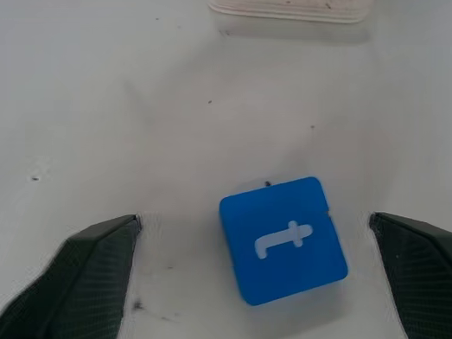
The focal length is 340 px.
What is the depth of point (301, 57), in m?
0.13
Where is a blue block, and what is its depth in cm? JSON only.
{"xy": [283, 242], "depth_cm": 9.8}
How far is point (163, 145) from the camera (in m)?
0.12
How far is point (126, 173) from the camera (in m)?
0.11
